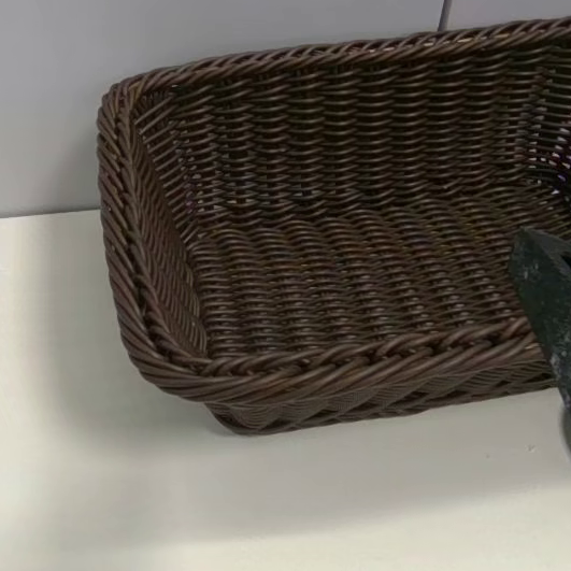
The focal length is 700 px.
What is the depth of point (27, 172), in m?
0.426
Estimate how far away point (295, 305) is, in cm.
36.7
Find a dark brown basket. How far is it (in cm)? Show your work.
Pixel: (329, 175)
Edge pixels: (465, 30), (513, 391)
Size in pixels = √((513 - 465)² + (391 - 30)²) = 364 px
Real size ≈ 18.9 cm
Distance from the camera = focal length × real size / size in pixels = 700 × 18.9 / 364 = 36.3 cm
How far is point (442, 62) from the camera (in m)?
0.369
